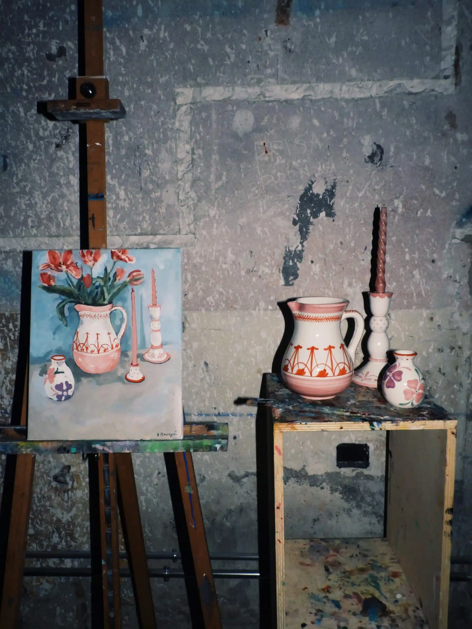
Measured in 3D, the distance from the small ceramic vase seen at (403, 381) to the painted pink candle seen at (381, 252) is 0.3 m.
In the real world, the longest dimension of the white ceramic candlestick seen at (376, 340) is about 0.2 m.
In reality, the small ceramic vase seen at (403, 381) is 0.1 m wide.
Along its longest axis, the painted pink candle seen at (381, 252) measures 0.2 m.
